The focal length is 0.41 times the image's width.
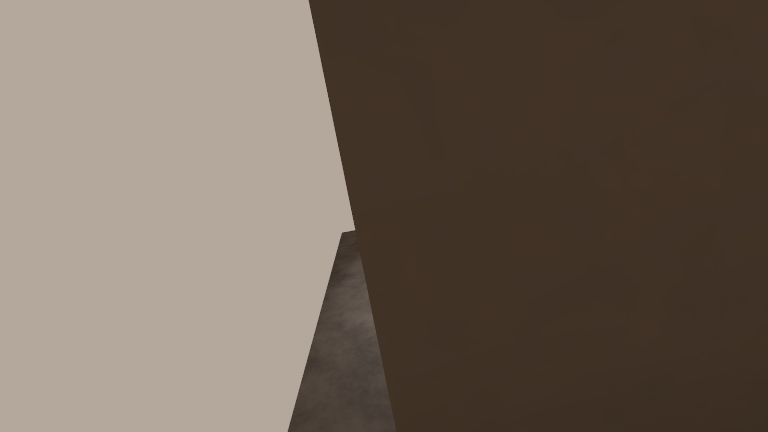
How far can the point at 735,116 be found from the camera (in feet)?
3.033

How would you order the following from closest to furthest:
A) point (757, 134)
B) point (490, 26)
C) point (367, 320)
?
point (490, 26) < point (757, 134) < point (367, 320)

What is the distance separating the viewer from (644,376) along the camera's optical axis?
3.622 feet

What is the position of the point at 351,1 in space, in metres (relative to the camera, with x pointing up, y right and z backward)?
(0.525, -0.080, -0.814)

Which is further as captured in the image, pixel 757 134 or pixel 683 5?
pixel 757 134

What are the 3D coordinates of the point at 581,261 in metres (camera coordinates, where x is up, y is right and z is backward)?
(-0.137, 0.593, -1.000)

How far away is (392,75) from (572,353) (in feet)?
3.336

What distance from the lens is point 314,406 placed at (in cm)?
219.3

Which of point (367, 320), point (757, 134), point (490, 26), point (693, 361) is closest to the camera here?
point (490, 26)

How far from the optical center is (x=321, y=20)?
82.0 centimetres

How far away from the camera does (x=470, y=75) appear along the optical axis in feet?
2.842

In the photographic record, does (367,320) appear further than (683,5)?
Yes

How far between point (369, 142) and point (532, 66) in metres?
0.469

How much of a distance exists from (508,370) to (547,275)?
33.9 cm

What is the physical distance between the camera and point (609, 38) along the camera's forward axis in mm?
863

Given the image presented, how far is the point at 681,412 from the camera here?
45.08 inches

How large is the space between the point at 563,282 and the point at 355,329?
2.302 meters

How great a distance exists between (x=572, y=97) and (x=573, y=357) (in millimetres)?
803

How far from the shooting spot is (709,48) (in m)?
0.880

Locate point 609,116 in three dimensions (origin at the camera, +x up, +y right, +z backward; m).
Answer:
(0.271, 0.615, -0.907)

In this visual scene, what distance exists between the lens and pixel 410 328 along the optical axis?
102.2 centimetres

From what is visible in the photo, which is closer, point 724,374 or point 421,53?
point 421,53

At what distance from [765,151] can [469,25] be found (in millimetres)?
931
